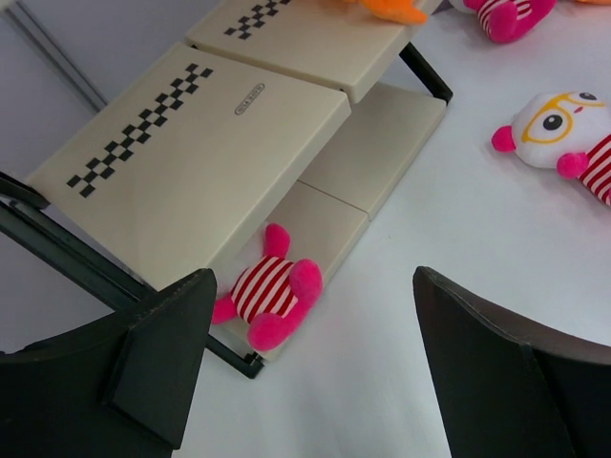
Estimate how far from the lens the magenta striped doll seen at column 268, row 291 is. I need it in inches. I'd say 16.0 inches.
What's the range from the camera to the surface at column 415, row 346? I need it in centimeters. 43.4 centimeters, roughly.
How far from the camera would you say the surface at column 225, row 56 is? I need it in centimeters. 41.2 centimeters, roughly.
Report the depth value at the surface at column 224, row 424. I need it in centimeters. I'd estimate 43.7 centimeters.
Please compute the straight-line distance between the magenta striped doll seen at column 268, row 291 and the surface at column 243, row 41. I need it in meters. ~0.277 meters
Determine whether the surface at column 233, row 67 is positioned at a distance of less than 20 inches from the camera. Yes.
